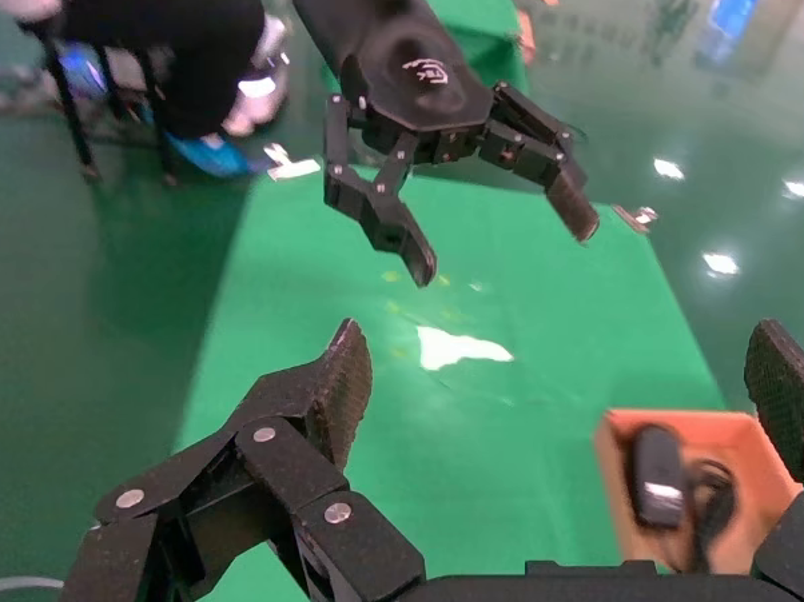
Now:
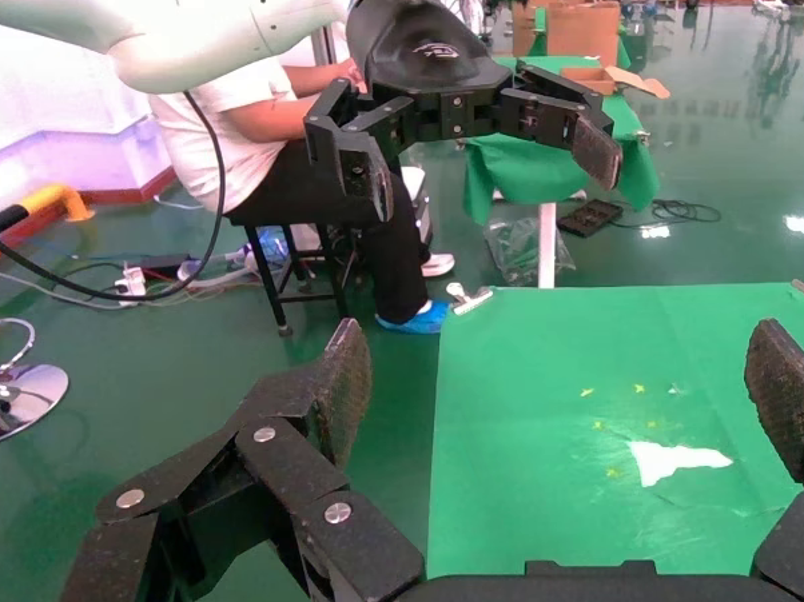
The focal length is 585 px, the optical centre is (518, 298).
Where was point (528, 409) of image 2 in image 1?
[326, 284]
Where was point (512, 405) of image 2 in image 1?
[310, 278]
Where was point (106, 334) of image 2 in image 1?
out of view
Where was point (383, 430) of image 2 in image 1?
[202, 299]
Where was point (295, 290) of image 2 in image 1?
[112, 131]
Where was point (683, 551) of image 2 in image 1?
[446, 430]
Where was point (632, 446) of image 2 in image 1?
[420, 331]
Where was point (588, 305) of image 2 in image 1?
[416, 194]
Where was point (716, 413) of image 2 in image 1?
[509, 312]
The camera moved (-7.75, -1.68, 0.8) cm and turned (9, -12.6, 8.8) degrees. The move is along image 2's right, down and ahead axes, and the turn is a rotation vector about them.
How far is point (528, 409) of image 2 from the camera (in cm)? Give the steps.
Same point in image 1: (326, 284)
Lens distortion: small
With the camera's turn undone = (326, 284) rotated by (-9, 12.6, -8.8) degrees = (466, 394)
Disparity in x = 466 − 528 = -62 px
Pixels from centre = 466 − 518 = -52 px
Depth = (focal length × move right − pixels from centre × move ahead) / disparity = (585 × (-7.75) − (-52) × 0.8) / (-62) = (-4533.75 − (-41.6)) / (-62) = -4492.15 / (-62) = 72.5 cm
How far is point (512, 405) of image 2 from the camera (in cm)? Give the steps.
Same point in image 1: (310, 278)
Lens distortion: small
With the camera's turn undone = (310, 278) rotated by (-9, 12.6, -8.8) degrees = (451, 390)
Disparity in x = 451 − 512 = -61 px
Pixels from centre = 451 − 518 = -67 px
Depth = (focal length × move right − pixels from centre × move ahead) / disparity = (585 × (-7.75) − (-67) × 0.8) / (-61) = (-4533.75 − (-53.6)) / (-61) = -4480.15 / (-61) = 73.4 cm
